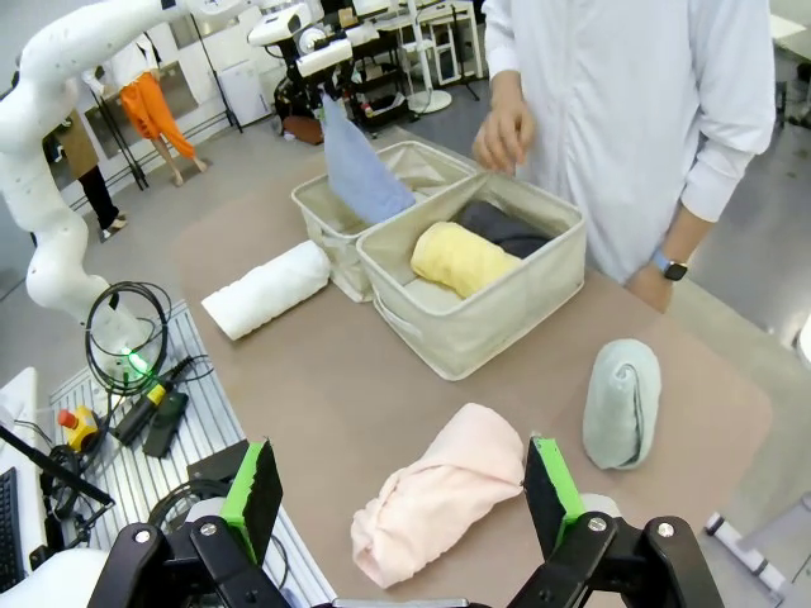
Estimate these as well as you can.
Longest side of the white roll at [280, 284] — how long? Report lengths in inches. Roughly 8.6 inches.
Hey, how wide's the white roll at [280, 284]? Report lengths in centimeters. Roughly 8.7 centimeters.
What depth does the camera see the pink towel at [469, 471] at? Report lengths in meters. Roughly 0.458 meters.
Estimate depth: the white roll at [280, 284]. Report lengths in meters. Roughly 0.746 meters.
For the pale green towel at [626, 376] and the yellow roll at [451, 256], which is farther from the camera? The yellow roll.
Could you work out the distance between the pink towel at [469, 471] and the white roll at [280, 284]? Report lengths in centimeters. Roughly 45.3 centimeters.
